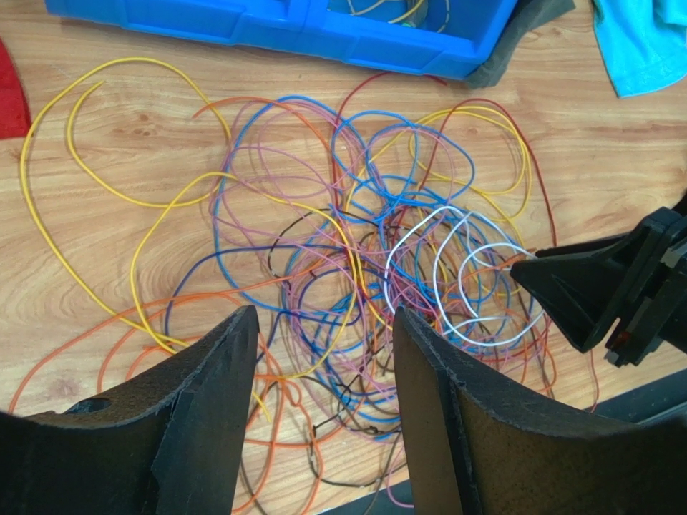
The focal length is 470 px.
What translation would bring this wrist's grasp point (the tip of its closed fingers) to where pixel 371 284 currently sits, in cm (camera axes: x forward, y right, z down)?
(19.3, 2.6, -0.1)

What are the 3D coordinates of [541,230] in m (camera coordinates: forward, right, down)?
(0.432, 0.181, -0.025)

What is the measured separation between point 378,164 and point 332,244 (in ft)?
0.269

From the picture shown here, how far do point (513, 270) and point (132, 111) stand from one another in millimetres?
287

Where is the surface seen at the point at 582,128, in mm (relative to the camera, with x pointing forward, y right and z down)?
(485, 246, -133)

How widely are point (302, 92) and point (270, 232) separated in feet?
0.381

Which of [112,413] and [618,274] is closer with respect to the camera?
[112,413]

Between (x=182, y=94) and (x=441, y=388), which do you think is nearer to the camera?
(x=441, y=388)

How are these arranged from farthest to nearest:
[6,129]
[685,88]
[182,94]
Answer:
[685,88], [182,94], [6,129]

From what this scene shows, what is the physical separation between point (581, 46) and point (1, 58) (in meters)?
0.533

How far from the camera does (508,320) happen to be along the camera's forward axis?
395 mm

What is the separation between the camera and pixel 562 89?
48.3 centimetres

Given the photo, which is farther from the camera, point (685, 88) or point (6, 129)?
point (685, 88)

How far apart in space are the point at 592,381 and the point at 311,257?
28.4cm

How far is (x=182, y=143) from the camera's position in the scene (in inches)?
12.33

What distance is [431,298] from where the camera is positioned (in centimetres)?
36.0

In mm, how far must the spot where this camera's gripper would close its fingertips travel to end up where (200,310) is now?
170

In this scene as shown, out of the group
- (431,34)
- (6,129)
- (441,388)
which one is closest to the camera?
(441,388)

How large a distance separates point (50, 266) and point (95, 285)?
0.027 metres

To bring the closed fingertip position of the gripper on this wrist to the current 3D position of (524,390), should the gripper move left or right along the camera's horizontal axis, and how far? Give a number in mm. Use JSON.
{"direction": "right", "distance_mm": 39}

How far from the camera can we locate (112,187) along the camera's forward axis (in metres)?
0.289

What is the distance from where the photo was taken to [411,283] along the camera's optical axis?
353 mm

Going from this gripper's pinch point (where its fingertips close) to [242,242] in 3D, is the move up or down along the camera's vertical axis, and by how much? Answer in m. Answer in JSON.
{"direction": "up", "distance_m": 0.030}

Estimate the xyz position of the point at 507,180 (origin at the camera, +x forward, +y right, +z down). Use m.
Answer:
(0.427, 0.148, -0.070)

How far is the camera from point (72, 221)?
0.276 m

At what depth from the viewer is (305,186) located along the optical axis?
0.344 metres

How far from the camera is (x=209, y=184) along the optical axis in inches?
12.40
